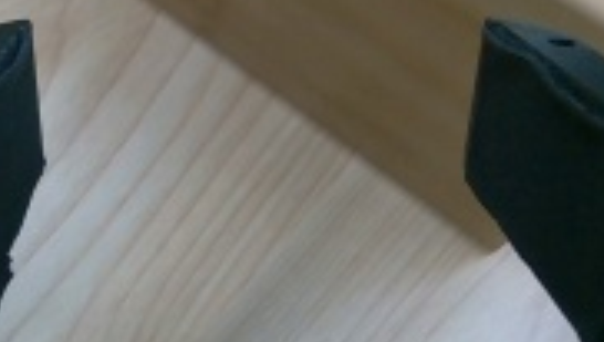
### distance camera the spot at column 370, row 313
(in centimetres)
16 centimetres

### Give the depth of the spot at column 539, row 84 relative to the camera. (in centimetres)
9 centimetres

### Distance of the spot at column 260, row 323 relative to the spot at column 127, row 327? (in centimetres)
3 centimetres

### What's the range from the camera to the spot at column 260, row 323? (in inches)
6 inches

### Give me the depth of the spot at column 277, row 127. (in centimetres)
18 centimetres

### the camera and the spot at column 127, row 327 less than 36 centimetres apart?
yes

